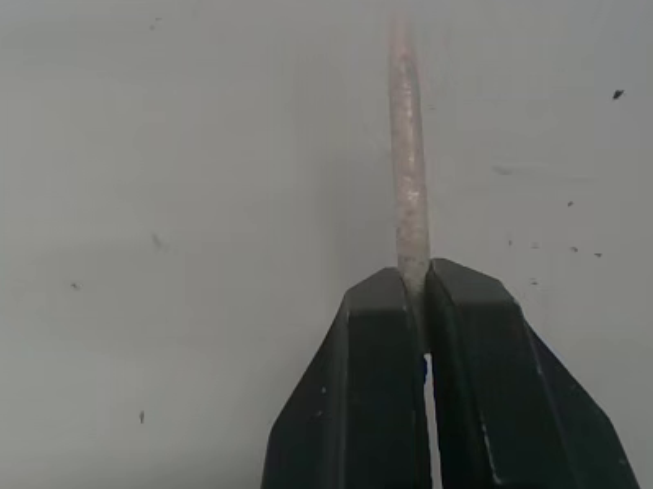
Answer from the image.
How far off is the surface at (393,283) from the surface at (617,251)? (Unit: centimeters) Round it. Somewhere around 6 centimeters.
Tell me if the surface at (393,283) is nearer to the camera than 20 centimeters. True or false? true
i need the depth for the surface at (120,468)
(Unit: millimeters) It's 111 millimeters away.
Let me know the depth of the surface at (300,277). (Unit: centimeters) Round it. 12 centimeters, roughly.
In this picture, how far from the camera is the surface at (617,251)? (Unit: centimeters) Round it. It's 12 centimeters away.
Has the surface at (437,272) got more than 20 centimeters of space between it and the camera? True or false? false
